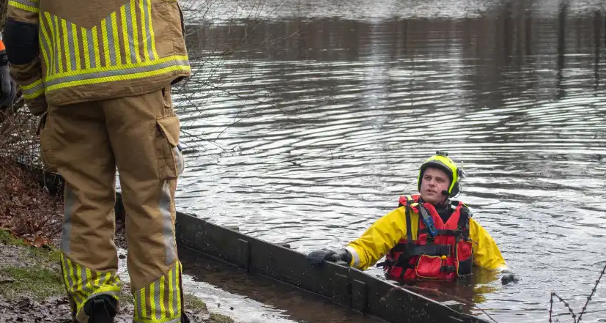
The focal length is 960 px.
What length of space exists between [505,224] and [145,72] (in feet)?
17.5

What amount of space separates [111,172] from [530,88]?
13894mm

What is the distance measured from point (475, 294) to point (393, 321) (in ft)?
3.14

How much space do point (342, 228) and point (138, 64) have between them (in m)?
4.84

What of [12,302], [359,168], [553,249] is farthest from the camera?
[359,168]

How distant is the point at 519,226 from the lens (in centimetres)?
902

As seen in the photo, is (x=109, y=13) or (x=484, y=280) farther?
(x=484, y=280)

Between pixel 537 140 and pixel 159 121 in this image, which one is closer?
pixel 159 121

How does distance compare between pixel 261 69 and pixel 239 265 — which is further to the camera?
pixel 261 69

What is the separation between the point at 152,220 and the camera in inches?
189

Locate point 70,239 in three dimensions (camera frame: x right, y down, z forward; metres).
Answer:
(-1.17, 0.39, 4.86)

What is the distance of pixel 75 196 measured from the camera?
15.9ft

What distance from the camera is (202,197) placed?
35.5ft

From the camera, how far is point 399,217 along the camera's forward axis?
23.6ft

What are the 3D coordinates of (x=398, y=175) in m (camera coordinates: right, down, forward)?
(1.13, 0.16, 11.24)

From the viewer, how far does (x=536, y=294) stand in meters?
7.25

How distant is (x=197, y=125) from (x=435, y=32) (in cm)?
1685

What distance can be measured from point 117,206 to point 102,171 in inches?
187

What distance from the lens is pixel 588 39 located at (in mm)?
26376

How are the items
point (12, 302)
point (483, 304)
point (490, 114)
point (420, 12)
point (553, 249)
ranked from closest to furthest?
point (12, 302), point (483, 304), point (553, 249), point (490, 114), point (420, 12)

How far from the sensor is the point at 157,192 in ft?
15.7

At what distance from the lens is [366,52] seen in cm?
2493

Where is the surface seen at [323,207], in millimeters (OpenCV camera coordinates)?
(214, 480, 9987)
